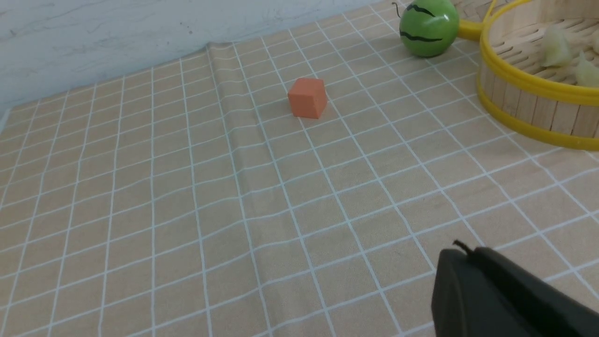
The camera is 315 mm above the table.
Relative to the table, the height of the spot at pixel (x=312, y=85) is 34 mm.
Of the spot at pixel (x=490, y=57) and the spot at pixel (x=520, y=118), the spot at pixel (x=520, y=118) is lower.
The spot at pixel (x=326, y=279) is 0 mm above the table.
